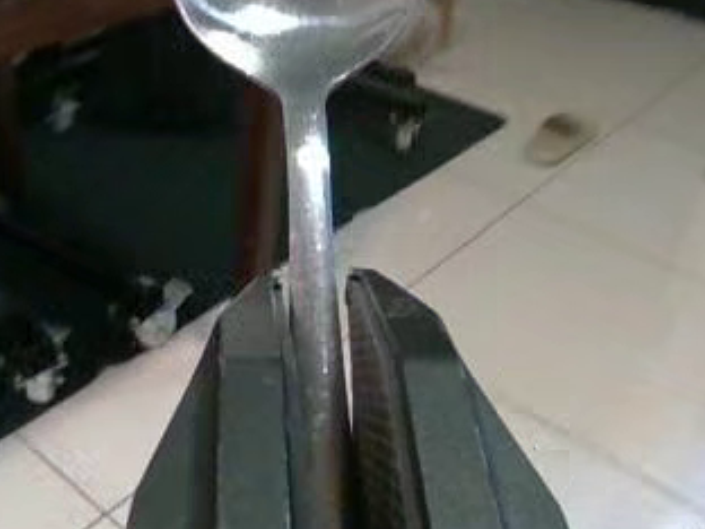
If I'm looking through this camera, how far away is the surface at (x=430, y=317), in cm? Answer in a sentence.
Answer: The z-distance from the camera to the surface at (x=430, y=317) is 9.2 cm.
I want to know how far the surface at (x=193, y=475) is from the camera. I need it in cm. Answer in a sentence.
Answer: Relative to the camera, the surface at (x=193, y=475) sits at a depth of 7.5 cm.
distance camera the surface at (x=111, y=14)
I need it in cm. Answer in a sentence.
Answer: The surface at (x=111, y=14) has a depth from the camera of 79.0 cm.
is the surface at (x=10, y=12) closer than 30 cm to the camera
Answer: no
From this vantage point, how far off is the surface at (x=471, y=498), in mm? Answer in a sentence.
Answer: The distance from the camera to the surface at (x=471, y=498) is 74 mm.
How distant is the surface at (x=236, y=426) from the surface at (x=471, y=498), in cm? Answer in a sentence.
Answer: The surface at (x=236, y=426) lies at a distance from the surface at (x=471, y=498) of about 1.9 cm.
